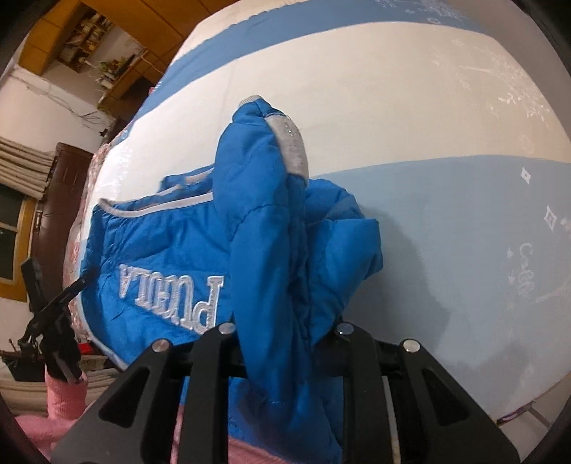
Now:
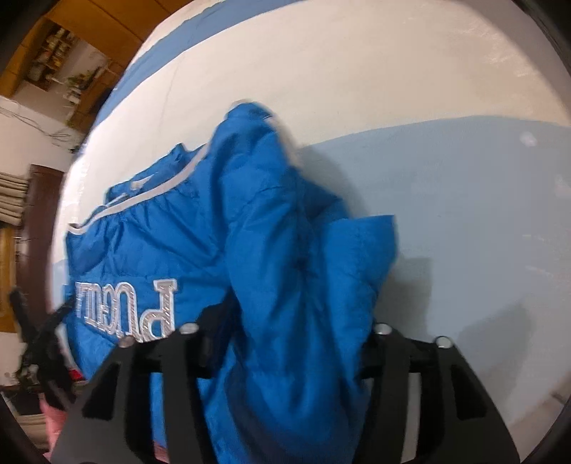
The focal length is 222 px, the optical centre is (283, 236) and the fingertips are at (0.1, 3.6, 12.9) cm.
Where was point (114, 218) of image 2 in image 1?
[177, 213]
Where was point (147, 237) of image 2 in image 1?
[206, 236]
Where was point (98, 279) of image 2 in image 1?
[159, 268]
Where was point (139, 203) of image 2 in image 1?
[201, 203]
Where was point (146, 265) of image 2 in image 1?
[204, 261]
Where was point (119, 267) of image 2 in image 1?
[183, 262]
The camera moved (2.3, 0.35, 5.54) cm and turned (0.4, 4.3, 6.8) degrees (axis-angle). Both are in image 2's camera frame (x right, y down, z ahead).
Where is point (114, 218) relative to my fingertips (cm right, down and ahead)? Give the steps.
Same point in image 1: (177, 213)
Lens distortion: too large to triangulate
Depth ≈ 17.4 cm
Right of the camera ≈ -17.0 cm
Down from the camera ≈ -1.8 cm
Offset = (right, down, depth) − fingertips = (-17.0, -1.8, 17.4) − (0.1, 3.6, 12.9) = (-17.1, -5.4, 4.5) cm
Between the fingers? no
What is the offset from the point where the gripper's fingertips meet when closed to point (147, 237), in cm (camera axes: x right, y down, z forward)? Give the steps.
Same point in image 1: (206, 236)
Lens distortion: too large to triangulate
Depth ≈ 15.1 cm
Right of the camera ≈ -10.8 cm
Down from the camera ≈ 0.1 cm
Offset = (right, down, depth) − fingertips = (-10.8, 0.1, 15.1) − (0.1, 3.6, 12.9) = (-10.9, -3.5, 2.2) cm
Between the fingers? no
